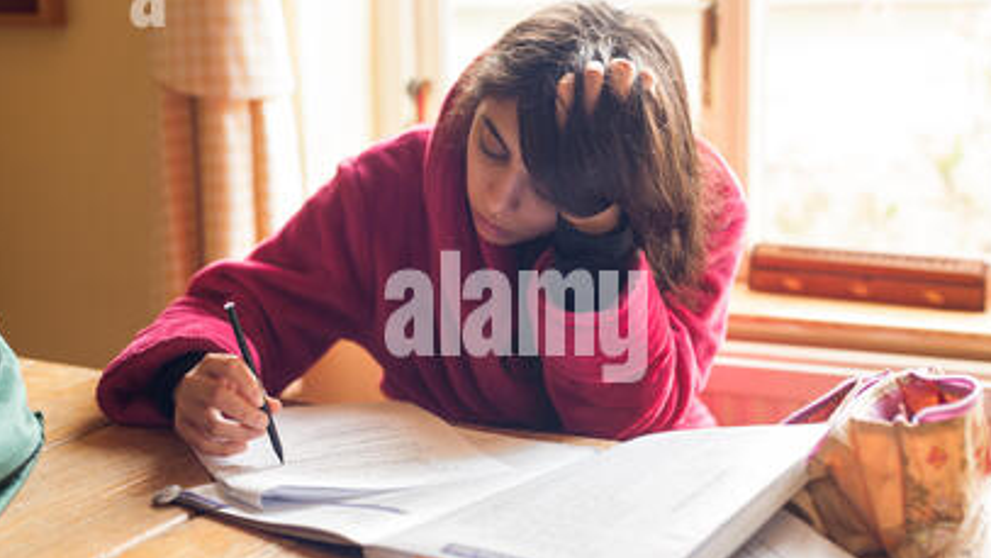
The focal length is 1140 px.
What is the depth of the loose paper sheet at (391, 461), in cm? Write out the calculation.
Edge pixels: (208, 473), (579, 446)
Real span: about 30.8 cm
Span in the image = sqrt((579 - 208)^2 + (473 - 446)^2) = 372 px
Depth = focal length * real span / span in the image = 1140 * 30.8 / 372 = 94.4 cm
